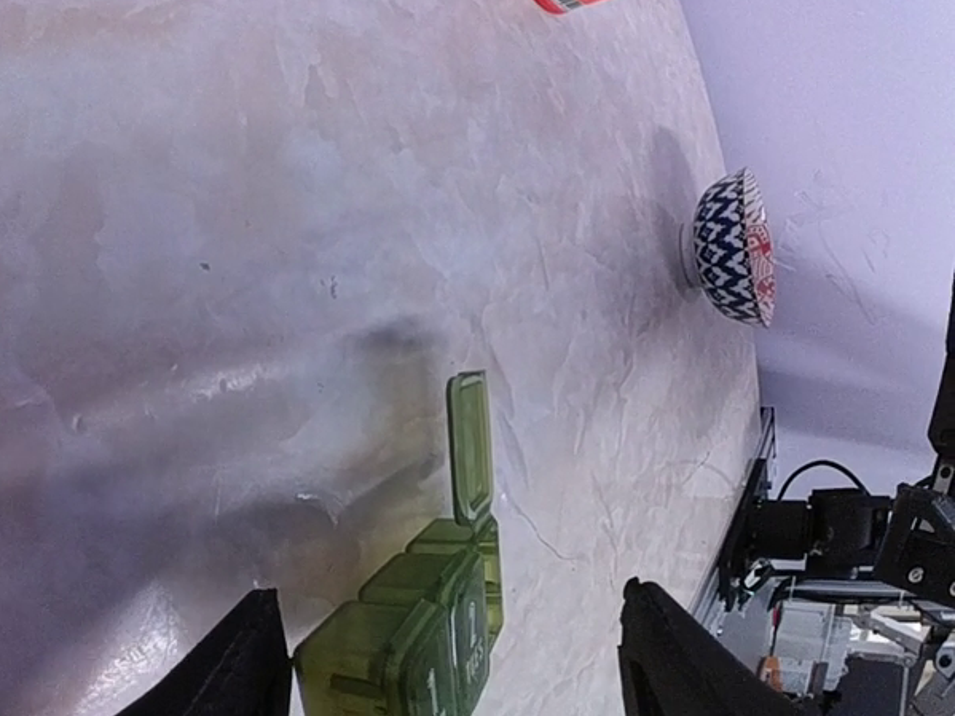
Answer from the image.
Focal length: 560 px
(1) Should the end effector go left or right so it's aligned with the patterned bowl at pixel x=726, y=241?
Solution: right
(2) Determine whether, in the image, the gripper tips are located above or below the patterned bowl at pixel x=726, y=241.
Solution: below
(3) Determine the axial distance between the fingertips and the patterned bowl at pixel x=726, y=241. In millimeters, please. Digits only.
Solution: 257
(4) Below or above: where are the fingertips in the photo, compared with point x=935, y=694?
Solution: above
